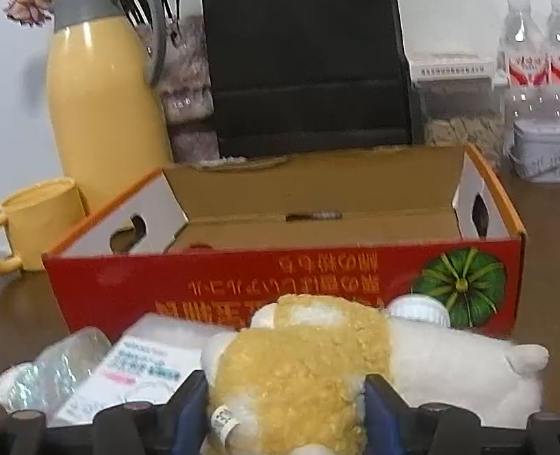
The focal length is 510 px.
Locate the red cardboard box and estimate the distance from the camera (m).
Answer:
(291, 274), 0.307 m

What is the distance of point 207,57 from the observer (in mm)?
668

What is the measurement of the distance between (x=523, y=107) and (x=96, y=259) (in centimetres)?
55.6

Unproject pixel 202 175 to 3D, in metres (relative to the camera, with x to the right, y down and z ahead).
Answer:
(-0.082, -0.056, 0.542)

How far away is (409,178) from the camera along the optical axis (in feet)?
1.628

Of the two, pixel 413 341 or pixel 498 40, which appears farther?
pixel 498 40

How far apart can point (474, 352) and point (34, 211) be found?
1.537 feet

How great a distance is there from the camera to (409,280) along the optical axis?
0.294 metres

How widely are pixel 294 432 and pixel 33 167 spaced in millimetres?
994

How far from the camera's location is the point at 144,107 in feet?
1.880

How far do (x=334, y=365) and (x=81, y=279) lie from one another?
0.863 feet

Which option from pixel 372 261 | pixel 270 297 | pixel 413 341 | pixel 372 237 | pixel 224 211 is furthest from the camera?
pixel 224 211

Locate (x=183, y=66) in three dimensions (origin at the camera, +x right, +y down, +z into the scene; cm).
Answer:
(-13.0, -22.0, 66.3)

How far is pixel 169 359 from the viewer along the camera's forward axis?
8.24 inches

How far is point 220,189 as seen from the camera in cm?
54.5

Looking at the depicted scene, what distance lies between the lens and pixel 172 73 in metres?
0.661

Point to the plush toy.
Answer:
(312, 370)

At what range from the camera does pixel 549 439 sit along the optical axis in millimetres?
73

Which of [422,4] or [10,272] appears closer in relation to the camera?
[10,272]
